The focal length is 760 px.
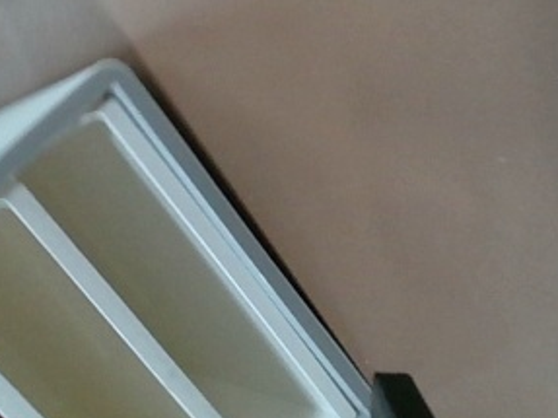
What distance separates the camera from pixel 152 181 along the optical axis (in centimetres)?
40.8

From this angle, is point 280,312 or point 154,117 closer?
point 154,117

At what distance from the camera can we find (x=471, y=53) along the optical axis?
259mm

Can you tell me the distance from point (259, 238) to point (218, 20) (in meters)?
0.153

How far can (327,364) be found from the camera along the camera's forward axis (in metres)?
0.468

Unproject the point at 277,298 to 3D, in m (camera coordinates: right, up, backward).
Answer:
(-0.002, -0.050, -0.442)

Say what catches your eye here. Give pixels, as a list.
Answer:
- cabinet (154,298)

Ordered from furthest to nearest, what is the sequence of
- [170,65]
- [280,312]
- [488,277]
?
1. [280,312]
2. [170,65]
3. [488,277]

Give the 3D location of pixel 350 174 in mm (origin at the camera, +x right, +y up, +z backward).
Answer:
(32, 16, -345)

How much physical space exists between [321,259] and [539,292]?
0.121 m

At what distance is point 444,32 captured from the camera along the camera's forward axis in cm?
25.9

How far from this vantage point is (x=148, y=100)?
38.9 centimetres

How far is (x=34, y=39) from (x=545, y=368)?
32.6 cm

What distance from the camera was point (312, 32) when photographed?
0.973ft

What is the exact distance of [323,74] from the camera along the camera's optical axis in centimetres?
31.0

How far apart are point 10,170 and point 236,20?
0.412 feet

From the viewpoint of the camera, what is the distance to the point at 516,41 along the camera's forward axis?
0.246m
